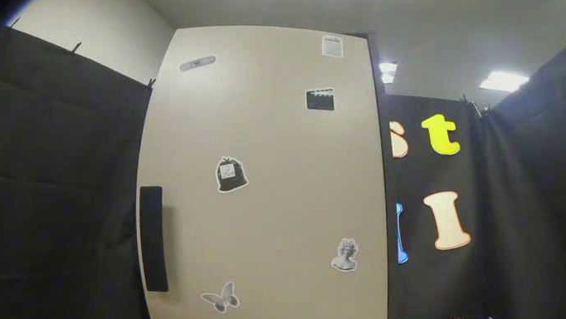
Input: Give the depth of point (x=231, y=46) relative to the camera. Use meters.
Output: Roughly 0.405 m from the viewpoint.
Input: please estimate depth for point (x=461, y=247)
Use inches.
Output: Maybe 32.3 in.
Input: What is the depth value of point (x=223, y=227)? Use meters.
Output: That's 0.331 m.
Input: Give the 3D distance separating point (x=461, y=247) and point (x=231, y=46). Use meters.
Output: About 1.075 m.
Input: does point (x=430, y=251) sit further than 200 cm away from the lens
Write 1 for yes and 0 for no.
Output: 0
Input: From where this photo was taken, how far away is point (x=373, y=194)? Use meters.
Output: Depth: 0.359 m.
